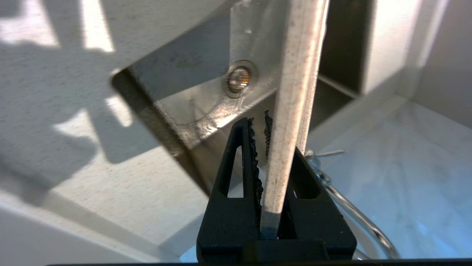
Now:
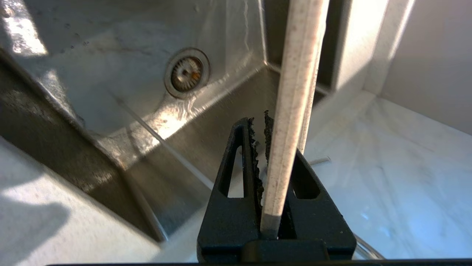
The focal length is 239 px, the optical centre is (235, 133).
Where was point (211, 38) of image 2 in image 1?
[259, 51]
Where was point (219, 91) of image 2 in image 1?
[264, 91]
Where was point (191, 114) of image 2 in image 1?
[241, 110]
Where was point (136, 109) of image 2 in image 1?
[201, 105]
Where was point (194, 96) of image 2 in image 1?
[244, 95]
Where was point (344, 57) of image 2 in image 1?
[370, 67]
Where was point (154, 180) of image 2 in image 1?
[211, 158]
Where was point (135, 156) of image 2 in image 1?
[197, 140]
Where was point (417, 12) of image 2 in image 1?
[445, 27]
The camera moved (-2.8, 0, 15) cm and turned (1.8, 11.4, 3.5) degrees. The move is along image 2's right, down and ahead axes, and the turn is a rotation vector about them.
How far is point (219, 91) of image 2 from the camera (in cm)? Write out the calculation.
In image 1: (264, 91)
Lens distortion: small
Without the rotation = (264, 91) rotated by (-1.8, -11.4, -3.5) degrees = (214, 99)
Parallax in y = 99 - 91 = 8 px, too small to triangulate
Depth ≈ 60.7 cm
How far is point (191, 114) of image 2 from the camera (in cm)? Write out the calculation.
In image 1: (241, 110)
Lens distortion: small
Without the rotation = (241, 110) rotated by (-1.8, -11.4, -3.5) degrees = (192, 118)
Parallax in y = 118 - 114 = 4 px, too small to triangulate
Depth ≈ 58.2 cm
